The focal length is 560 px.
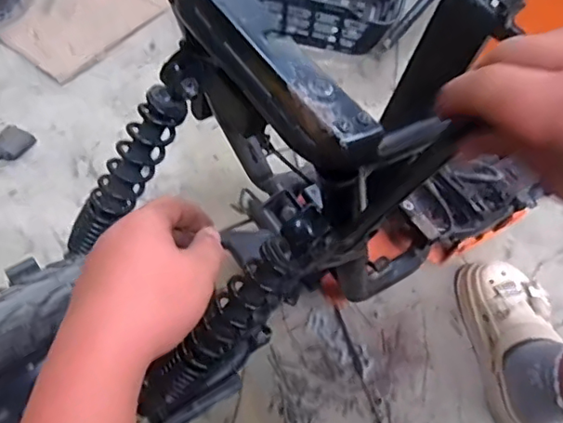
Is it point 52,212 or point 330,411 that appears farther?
point 52,212

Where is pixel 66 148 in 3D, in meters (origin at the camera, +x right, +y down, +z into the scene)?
(-0.399, -0.117, 1.000)

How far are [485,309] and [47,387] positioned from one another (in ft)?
2.46

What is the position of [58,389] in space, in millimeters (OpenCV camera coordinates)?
(-102, 81, 242)

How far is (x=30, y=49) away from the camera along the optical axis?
1118 mm

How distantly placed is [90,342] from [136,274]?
4.7 cm

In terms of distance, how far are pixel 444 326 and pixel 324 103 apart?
63.3cm

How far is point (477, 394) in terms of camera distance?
0.84 metres

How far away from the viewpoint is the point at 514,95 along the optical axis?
0.809ft

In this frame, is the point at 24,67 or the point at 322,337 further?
the point at 24,67

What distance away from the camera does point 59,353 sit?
0.26 metres

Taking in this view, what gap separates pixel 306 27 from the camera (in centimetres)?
114.2

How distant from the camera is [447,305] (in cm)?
92.2

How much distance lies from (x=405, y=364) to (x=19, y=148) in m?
0.76

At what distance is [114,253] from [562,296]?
854 mm

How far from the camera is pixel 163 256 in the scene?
30.7 centimetres

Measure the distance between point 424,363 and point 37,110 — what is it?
2.702 feet

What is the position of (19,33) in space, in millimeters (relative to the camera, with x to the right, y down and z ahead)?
(-552, -373, 1135)

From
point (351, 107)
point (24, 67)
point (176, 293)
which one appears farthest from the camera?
point (24, 67)

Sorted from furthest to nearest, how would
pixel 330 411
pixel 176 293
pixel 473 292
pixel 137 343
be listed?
pixel 473 292, pixel 330 411, pixel 176 293, pixel 137 343

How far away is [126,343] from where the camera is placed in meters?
0.27

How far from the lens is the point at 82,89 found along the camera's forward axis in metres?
1.08

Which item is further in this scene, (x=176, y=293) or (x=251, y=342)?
(x=251, y=342)
